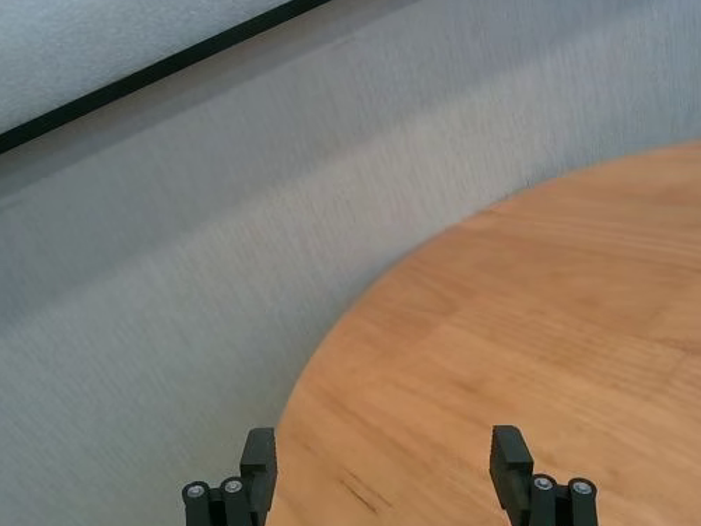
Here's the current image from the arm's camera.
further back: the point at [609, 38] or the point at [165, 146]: the point at [609, 38]
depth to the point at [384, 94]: 501 millimeters
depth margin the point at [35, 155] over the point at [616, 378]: 94 millimeters
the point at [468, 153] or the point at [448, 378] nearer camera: the point at [448, 378]
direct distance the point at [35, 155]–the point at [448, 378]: 349 millimeters
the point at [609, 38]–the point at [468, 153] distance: 187 millimeters
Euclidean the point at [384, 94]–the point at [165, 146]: 195 millimeters
